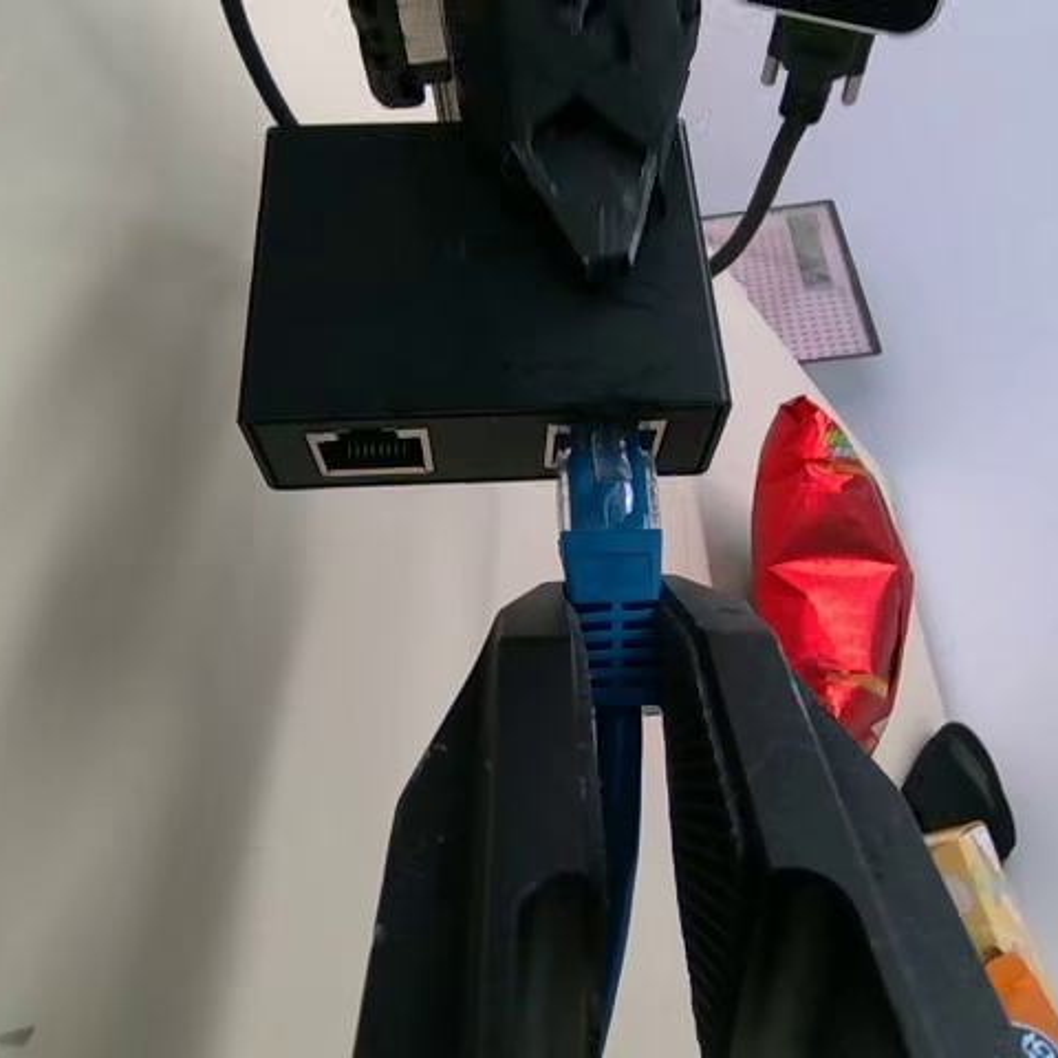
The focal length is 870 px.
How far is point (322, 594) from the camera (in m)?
0.23
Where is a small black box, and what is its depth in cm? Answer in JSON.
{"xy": [426, 331], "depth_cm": 10.8}
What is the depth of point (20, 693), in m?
0.16
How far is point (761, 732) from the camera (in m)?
0.07
